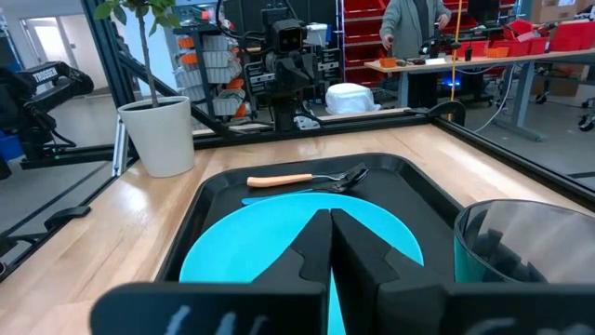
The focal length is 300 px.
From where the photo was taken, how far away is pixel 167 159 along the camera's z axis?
561mm

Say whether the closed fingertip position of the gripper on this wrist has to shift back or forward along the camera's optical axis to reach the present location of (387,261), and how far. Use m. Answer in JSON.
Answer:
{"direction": "back", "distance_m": 0.042}

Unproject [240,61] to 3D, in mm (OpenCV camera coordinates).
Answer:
(-597, -1094, 3073)

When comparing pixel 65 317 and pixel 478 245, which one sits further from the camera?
pixel 65 317

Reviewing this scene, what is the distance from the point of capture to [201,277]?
29.5 cm

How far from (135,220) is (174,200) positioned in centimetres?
6.5

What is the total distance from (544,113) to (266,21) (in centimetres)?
383.1

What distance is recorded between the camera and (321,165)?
52.9 centimetres

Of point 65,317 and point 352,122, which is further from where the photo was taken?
point 352,122

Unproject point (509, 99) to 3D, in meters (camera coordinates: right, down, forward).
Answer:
(2.186, -0.725, 3.095)

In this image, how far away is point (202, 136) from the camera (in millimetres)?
743

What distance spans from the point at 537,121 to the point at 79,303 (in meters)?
3.841

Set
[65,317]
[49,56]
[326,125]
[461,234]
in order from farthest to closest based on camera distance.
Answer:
[49,56], [326,125], [65,317], [461,234]

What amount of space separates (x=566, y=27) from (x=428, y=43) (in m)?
1.003

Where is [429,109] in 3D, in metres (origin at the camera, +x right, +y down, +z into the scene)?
(0.324, -0.149, 0.747)

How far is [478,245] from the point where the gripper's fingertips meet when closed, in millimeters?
139

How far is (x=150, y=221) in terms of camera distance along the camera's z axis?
0.437 m

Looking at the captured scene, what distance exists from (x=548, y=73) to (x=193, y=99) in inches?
143.80

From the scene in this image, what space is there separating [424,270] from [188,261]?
28.6cm

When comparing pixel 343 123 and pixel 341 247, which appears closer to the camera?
pixel 341 247

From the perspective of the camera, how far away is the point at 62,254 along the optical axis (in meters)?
0.381

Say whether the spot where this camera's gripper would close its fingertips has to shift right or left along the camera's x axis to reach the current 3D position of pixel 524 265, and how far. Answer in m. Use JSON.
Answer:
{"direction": "right", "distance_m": 0.131}

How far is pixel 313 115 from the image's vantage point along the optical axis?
74.5 cm

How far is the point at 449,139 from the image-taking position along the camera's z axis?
24.94 inches

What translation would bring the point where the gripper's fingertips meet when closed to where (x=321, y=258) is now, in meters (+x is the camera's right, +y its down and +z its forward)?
(-0.005, 0.002, -0.041)

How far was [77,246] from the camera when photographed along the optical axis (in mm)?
395

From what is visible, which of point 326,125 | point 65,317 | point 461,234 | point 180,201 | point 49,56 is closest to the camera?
point 461,234
